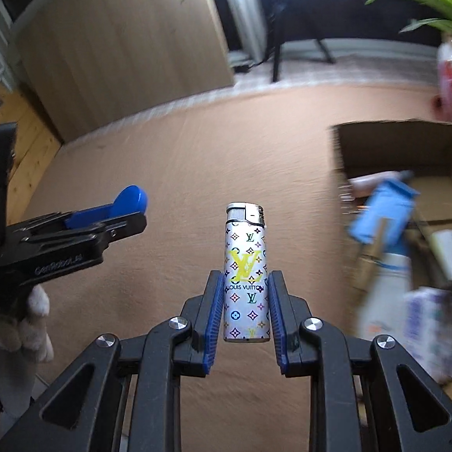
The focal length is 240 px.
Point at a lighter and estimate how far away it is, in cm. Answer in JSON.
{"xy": [247, 310], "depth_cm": 10.8}
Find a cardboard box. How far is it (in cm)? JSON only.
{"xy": [439, 182], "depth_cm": 21.2}
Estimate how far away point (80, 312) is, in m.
0.256
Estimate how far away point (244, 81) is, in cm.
43.8
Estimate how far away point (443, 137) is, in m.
0.195
